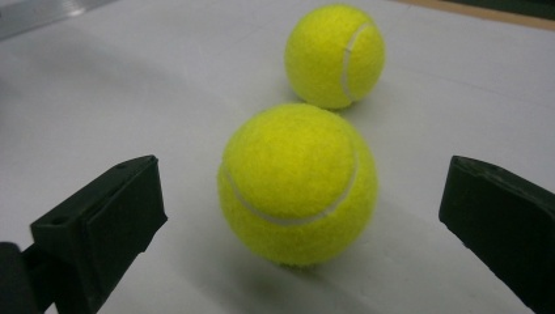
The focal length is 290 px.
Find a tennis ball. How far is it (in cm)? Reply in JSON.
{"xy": [297, 179], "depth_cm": 9.1}
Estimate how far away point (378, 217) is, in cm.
15.0
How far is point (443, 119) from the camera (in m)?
0.202
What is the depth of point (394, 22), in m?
0.308
